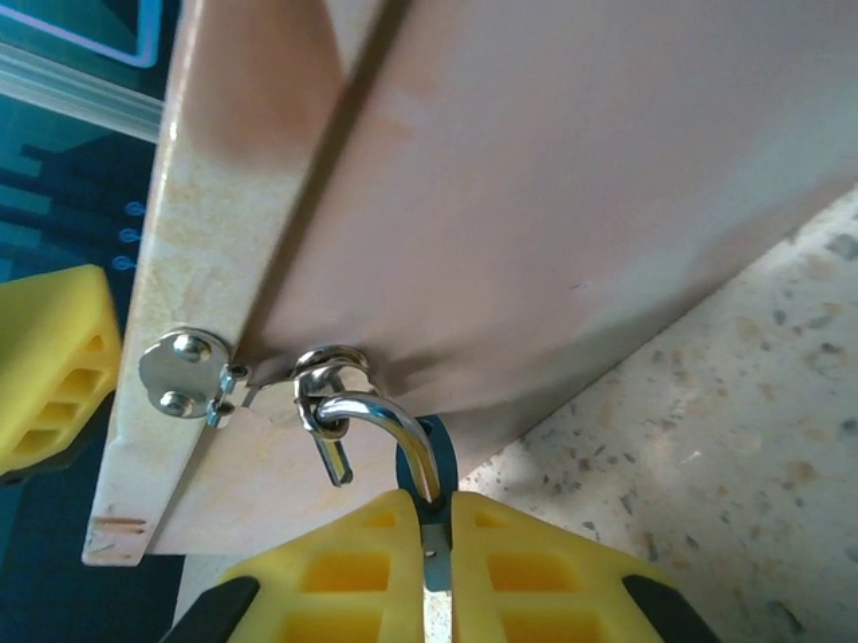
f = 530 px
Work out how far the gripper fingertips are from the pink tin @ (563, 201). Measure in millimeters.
roughly 59 millimeters
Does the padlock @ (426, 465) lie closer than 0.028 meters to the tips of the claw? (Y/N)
Y
